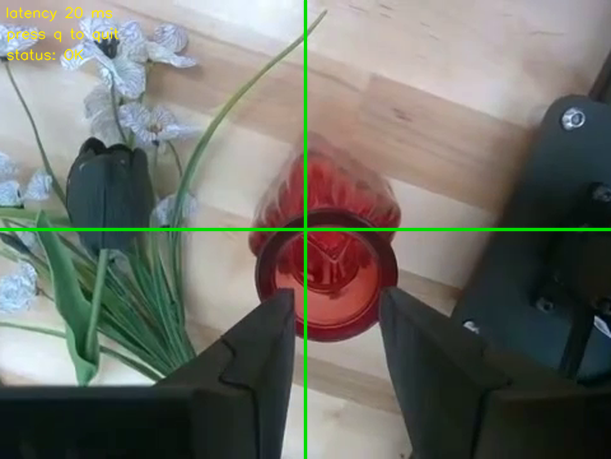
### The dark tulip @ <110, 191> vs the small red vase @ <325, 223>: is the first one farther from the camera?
Yes

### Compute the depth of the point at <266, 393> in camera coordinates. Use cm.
6.4 centimetres

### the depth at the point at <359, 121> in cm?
20.4 centimetres

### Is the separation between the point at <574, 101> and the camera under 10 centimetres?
No

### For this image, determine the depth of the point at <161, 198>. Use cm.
21.2 centimetres

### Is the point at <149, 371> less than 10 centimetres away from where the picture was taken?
No

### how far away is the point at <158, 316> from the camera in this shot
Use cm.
21.5 centimetres

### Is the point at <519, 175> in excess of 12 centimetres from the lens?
Yes

